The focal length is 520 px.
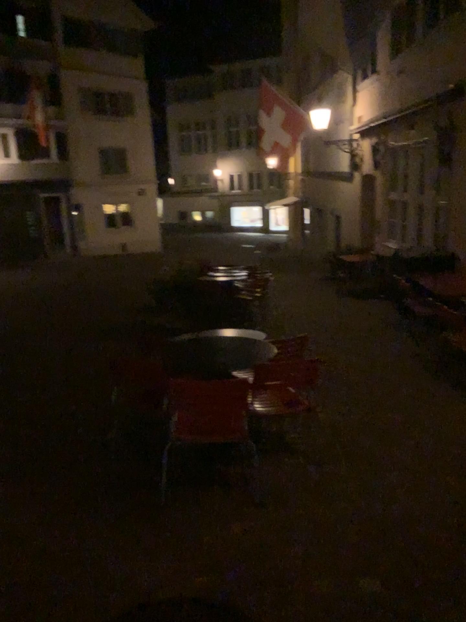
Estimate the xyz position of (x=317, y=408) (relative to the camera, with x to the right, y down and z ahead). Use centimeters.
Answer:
(70, 85, 426)

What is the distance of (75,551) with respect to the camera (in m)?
2.46

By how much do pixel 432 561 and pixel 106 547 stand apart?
4.96 ft

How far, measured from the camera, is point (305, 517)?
8.94ft

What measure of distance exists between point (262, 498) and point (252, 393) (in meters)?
0.60

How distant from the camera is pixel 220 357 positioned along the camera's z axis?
10.3 feet

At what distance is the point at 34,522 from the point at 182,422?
3.00 ft

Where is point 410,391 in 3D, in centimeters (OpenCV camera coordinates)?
(155, 76, 453)

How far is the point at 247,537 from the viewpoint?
2.56 metres

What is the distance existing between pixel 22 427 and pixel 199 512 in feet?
5.96

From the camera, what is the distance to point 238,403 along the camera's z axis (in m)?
2.98

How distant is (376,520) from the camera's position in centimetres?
269

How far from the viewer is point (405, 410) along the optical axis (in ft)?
13.5

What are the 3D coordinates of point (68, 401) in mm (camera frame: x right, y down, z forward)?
(-1405, 828, 4457)

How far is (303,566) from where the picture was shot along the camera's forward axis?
234cm

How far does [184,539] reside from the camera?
8.36ft
